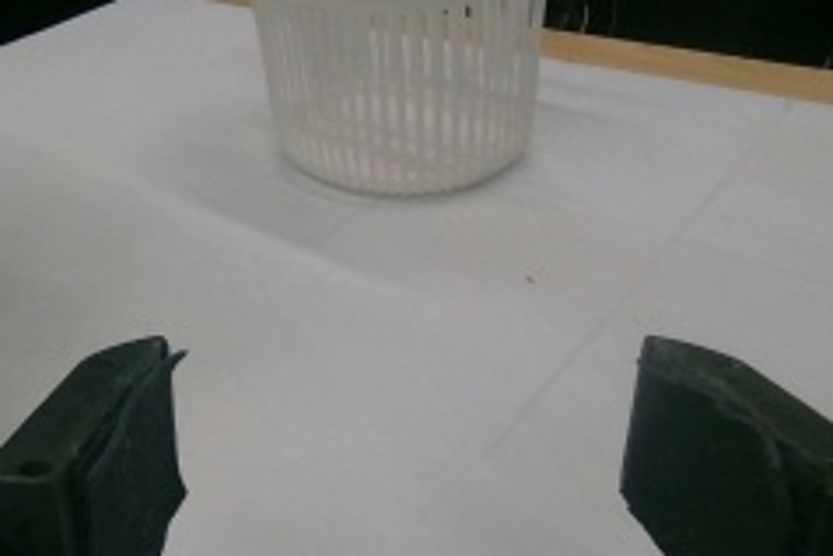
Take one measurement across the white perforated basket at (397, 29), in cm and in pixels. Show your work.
Real size: about 11.6 cm
Edges: (267, 73), (537, 73)
Apparent size = 537 - 267 = 270 px
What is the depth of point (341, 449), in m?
0.23
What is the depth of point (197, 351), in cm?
27.0
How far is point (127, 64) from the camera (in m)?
0.51
